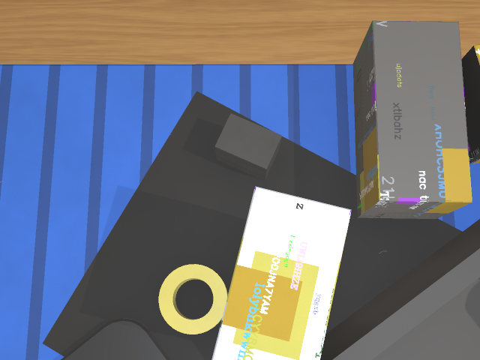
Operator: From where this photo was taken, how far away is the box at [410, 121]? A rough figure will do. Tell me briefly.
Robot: Looks like 411 millimeters.
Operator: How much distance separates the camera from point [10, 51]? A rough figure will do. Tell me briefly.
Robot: Maybe 1438 millimeters.
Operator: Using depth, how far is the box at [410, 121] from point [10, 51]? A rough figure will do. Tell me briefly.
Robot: About 1282 millimeters, straight-line.
